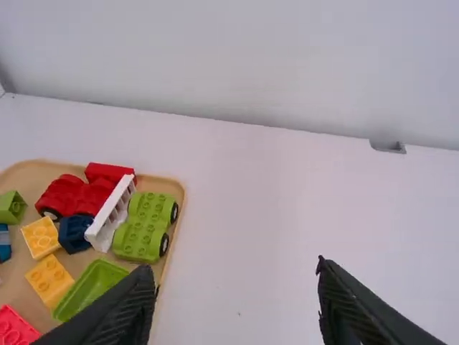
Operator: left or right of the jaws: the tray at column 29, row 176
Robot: left
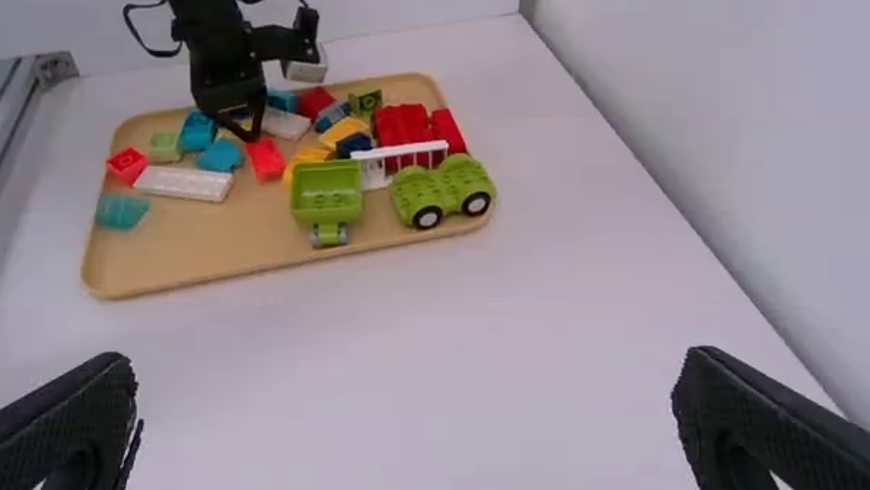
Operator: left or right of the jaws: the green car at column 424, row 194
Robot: right
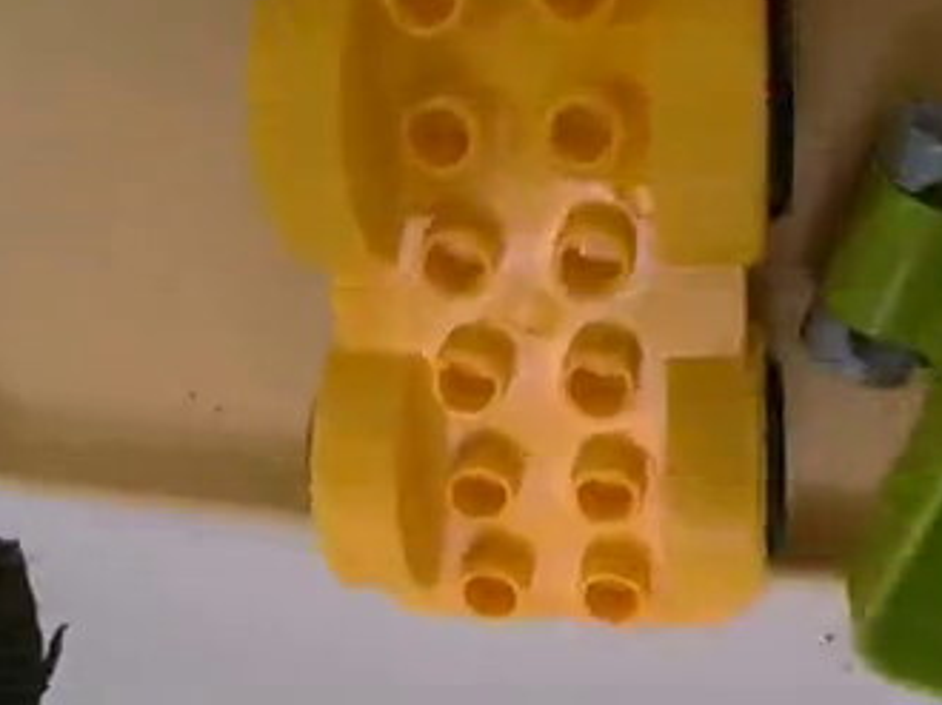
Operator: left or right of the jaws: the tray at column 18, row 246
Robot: left
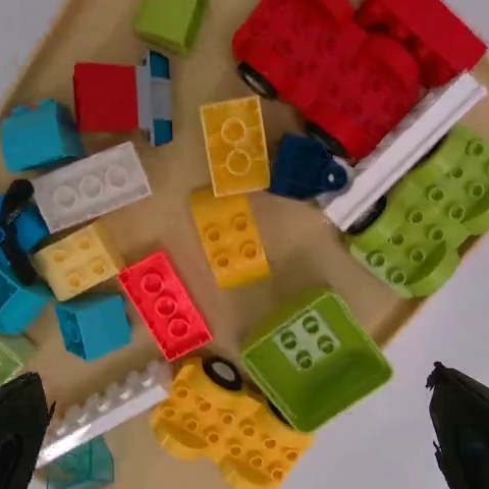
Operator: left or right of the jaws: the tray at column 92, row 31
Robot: left
